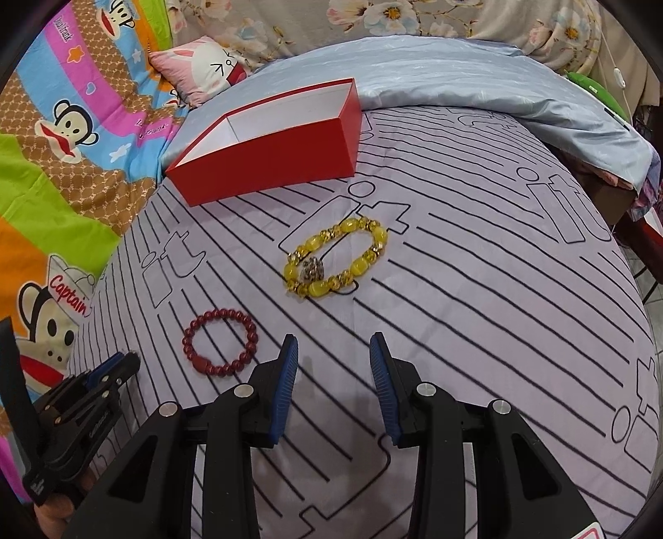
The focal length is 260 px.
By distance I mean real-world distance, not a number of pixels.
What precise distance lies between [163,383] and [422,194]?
0.272 metres

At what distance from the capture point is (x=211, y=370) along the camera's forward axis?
0.522 feet

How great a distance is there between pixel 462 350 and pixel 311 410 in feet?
0.305

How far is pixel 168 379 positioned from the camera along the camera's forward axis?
0.545 feet

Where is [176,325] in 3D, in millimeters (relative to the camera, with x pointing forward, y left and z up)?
(195, 139, -41)

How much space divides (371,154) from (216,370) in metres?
0.260

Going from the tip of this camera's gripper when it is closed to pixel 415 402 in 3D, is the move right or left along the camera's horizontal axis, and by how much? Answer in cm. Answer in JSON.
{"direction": "right", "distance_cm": 2.4}

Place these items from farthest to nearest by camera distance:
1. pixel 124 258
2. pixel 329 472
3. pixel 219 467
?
pixel 124 258 → pixel 329 472 → pixel 219 467

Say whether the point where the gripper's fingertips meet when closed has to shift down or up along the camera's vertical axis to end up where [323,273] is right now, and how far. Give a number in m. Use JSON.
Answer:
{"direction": "up", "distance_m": 0.041}

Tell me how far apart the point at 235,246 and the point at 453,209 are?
0.196 meters

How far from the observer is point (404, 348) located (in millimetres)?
142

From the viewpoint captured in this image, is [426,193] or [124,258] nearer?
[426,193]

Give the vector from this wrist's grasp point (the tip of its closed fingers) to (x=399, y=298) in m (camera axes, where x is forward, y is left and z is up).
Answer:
(0.031, -0.041, 0.024)

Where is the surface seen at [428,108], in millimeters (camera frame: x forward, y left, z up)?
(316, -149, 267)

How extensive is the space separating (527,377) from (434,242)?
0.372ft

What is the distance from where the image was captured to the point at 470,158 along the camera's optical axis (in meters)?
0.221

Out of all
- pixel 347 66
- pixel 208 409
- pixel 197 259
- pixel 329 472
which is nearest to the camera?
pixel 208 409

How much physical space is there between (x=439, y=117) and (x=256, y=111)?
0.287 metres

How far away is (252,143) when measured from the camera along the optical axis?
0.217m

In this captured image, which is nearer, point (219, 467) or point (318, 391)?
point (219, 467)

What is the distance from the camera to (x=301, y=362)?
0.152m

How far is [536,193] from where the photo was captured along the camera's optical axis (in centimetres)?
17.4

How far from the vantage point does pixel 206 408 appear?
0.065m

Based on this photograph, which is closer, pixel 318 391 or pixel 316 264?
pixel 318 391

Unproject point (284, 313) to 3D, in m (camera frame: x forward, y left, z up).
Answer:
(0.176, 0.034, -0.024)

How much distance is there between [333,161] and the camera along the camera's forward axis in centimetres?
23.2

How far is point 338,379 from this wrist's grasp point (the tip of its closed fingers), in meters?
0.025
